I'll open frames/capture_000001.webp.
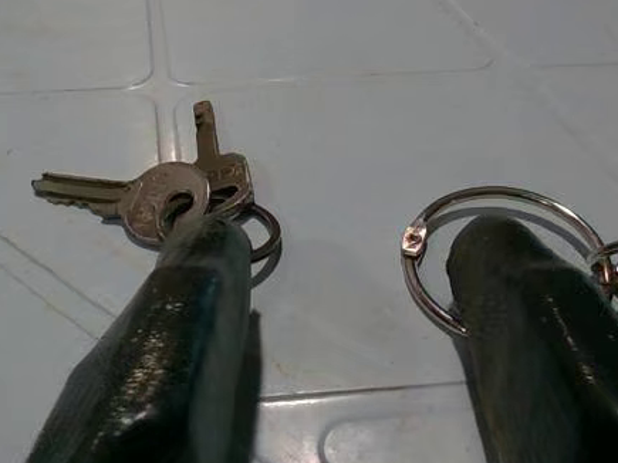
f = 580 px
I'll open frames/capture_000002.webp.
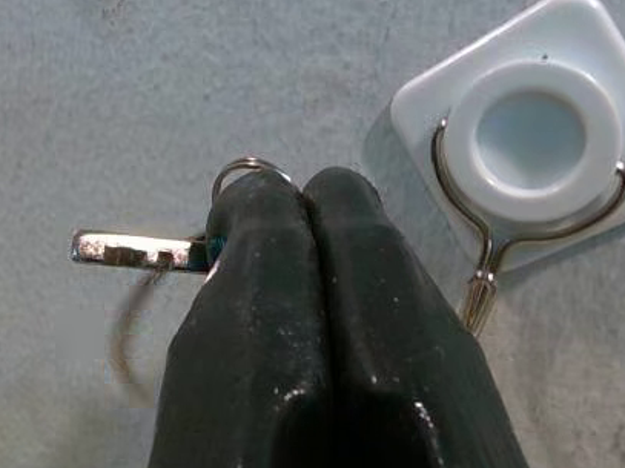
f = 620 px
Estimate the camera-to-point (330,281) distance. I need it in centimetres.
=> 7.3
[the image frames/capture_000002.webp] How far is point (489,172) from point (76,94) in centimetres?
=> 10.5
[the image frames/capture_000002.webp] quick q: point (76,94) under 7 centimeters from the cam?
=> no
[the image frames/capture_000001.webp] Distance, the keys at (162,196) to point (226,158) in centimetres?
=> 2.1
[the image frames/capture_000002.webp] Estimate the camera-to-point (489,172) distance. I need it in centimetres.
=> 11.8
